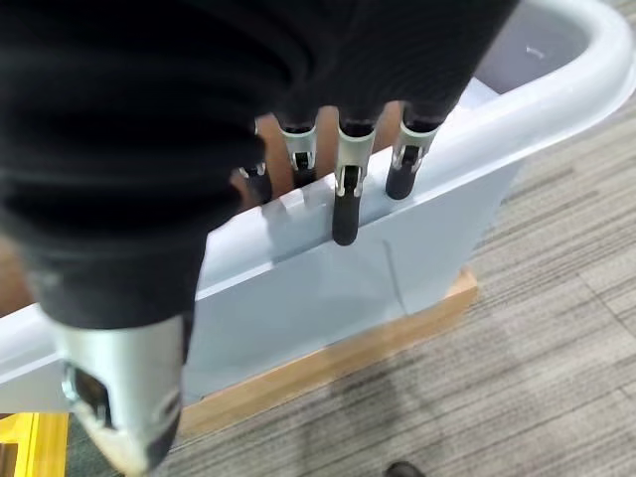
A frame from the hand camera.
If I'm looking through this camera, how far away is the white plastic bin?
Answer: 21.9 cm, roughly.
